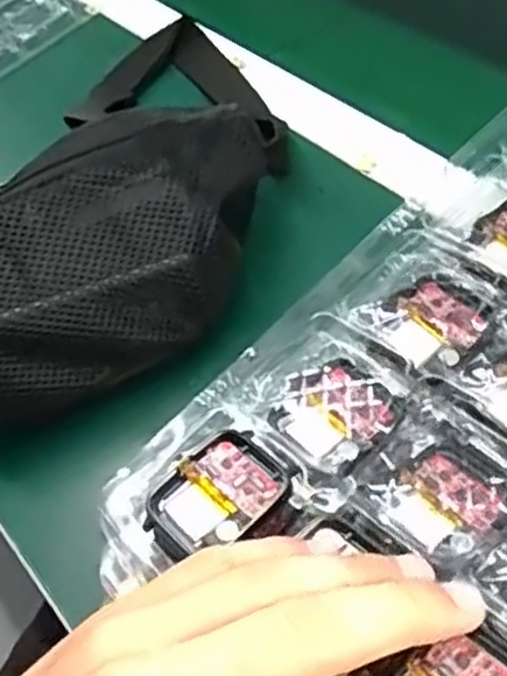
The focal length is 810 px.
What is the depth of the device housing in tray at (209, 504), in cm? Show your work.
Endpoints: (155, 542), (278, 462)
Physical span ≈ 5.0 cm
Span in the image = √((278 - 155)² + (542 - 462)²) = 147 px
Distance from the camera = focal length × physical span / span in the image = 810 × 5.0 / 147 = 27.6 cm
